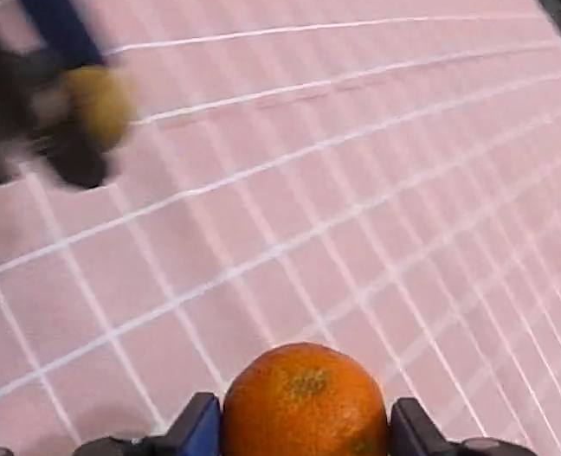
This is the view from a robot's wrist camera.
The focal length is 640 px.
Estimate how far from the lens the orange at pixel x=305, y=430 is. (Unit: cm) approx. 12.9 centimeters
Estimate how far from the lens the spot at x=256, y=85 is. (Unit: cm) approx. 43.0 centimeters
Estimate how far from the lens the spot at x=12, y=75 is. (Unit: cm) approx. 12.5 centimeters
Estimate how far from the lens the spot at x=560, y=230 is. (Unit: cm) approx. 62.5 centimeters
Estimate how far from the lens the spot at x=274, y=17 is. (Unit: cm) approx. 47.7 centimeters
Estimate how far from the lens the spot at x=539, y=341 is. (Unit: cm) approx. 51.7 centimeters
